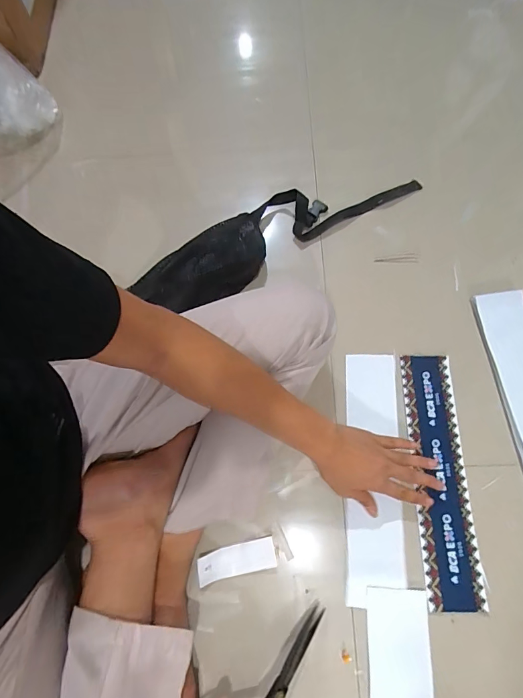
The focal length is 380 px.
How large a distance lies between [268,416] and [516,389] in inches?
16.30

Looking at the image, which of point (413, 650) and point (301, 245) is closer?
point (413, 650)

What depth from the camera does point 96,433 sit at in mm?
436

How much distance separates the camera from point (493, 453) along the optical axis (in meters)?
0.555

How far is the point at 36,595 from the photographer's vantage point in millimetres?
410

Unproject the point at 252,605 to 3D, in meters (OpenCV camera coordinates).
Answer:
(-0.012, 0.333, 0.499)

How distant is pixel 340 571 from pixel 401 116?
1.613 meters

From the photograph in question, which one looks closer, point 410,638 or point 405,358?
point 410,638

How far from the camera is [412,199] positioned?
27.84 inches

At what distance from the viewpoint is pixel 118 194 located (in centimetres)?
86.0

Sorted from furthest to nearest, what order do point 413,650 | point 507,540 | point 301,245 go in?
point 301,245
point 507,540
point 413,650

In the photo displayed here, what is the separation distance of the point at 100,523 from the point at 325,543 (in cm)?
29.2

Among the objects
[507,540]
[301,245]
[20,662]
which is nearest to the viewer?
[20,662]

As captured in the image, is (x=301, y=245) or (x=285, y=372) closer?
(x=285, y=372)

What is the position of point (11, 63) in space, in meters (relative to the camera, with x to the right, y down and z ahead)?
(-0.464, -0.528, 0.704)

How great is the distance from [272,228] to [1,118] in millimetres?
630

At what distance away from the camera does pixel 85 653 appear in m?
0.382

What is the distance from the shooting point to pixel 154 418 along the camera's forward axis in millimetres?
461

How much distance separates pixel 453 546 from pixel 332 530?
0.531 ft

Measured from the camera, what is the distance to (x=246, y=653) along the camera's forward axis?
1.578 ft

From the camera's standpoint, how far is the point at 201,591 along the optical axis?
50.5cm

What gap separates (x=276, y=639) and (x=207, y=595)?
101 millimetres

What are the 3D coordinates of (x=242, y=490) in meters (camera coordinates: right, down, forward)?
(-0.025, 0.188, 0.511)
